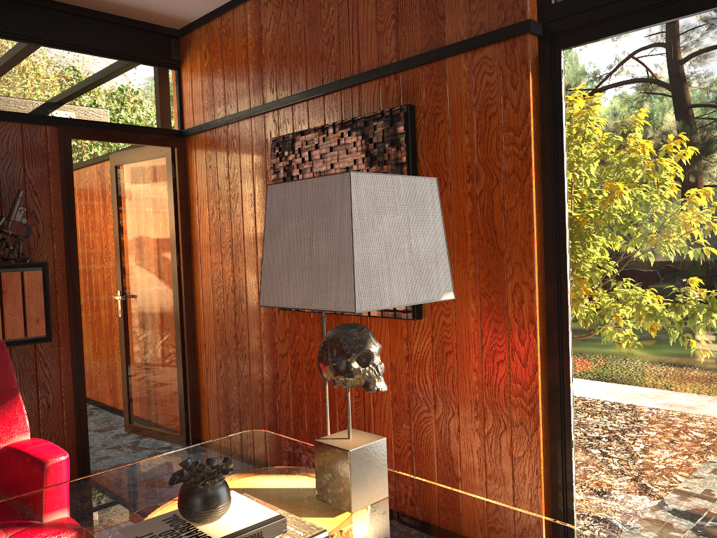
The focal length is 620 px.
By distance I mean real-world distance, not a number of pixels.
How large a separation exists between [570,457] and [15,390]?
1910mm

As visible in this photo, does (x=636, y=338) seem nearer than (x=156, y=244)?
Yes

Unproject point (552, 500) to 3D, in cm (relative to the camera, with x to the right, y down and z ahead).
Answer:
(70, 84, 225)

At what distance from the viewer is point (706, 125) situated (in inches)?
72.5

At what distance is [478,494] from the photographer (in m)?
2.41

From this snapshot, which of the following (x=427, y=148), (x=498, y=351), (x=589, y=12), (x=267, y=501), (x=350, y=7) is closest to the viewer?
(x=267, y=501)

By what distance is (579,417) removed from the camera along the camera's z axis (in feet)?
7.15

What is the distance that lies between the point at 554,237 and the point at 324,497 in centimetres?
125

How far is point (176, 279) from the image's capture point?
3880 millimetres

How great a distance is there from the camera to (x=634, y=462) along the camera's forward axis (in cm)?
205

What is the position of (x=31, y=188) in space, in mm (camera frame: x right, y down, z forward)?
(-1699, -416, 3224)

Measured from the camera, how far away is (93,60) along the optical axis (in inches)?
137

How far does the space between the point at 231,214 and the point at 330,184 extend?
2.37m

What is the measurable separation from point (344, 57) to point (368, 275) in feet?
6.09

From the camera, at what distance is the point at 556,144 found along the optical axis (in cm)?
218

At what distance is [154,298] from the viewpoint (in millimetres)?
4033

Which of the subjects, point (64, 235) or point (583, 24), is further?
point (64, 235)

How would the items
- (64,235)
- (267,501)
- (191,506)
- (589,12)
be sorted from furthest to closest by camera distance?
(64,235), (589,12), (267,501), (191,506)

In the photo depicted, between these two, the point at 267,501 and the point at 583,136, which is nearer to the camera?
the point at 267,501

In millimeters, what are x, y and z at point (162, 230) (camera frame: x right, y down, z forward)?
(-1250, -247, 3952)

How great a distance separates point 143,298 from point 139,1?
182 cm

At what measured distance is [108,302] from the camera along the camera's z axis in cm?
479

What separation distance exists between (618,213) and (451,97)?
78 cm
